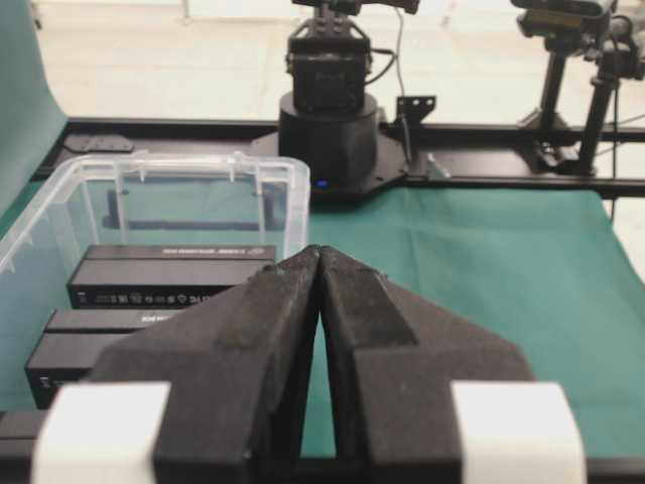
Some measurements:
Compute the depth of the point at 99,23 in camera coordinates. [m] roughly 3.382 m
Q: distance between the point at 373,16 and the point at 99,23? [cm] roughly 146.0 cm
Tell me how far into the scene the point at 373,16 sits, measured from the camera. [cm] roughly 345.4 cm
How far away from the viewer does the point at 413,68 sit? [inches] roughly 113.1 in
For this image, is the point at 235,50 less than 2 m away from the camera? no
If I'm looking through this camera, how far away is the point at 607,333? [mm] roughly 99 mm
